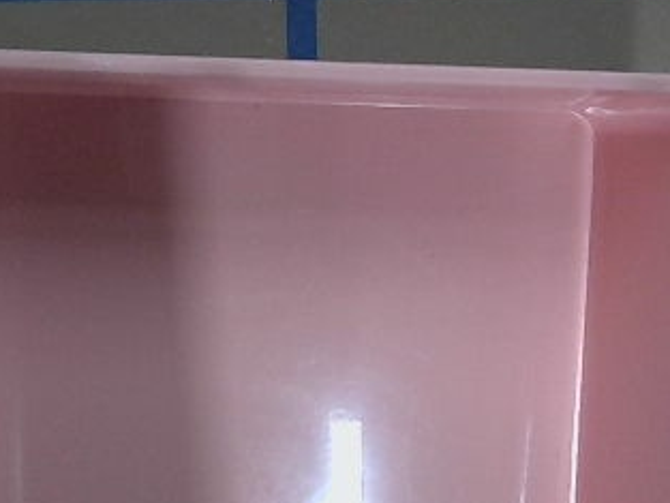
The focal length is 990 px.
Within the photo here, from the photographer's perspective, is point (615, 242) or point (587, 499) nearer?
point (615, 242)

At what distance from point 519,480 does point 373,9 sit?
0.169 metres

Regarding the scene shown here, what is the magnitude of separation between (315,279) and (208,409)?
58mm

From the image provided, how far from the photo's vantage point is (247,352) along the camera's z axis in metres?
0.341

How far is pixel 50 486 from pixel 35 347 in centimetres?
4.9

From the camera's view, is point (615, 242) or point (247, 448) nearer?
point (615, 242)

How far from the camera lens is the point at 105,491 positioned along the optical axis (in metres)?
0.351

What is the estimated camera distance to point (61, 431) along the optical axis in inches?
13.71

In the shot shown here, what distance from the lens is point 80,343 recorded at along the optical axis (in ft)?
1.125

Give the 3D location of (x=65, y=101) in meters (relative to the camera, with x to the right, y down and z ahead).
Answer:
(-0.088, -0.049, 0.329)

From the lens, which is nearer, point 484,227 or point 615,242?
point 615,242

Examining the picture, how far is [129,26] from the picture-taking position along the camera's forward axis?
1.075ft

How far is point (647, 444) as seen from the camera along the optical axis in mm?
280

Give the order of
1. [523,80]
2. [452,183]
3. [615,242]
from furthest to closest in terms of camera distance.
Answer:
[452,183]
[615,242]
[523,80]

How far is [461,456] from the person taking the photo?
345 mm

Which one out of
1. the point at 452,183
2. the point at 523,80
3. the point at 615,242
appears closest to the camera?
the point at 523,80

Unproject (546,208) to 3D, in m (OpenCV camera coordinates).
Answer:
(0.071, -0.014, 0.329)

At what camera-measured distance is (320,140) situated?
1.077 feet

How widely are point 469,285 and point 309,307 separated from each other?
55mm

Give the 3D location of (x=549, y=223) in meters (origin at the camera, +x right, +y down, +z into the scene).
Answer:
(0.072, -0.009, 0.330)

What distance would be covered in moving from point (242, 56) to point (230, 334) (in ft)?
0.307

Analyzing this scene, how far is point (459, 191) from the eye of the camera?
0.329m

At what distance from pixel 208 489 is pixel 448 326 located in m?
0.099
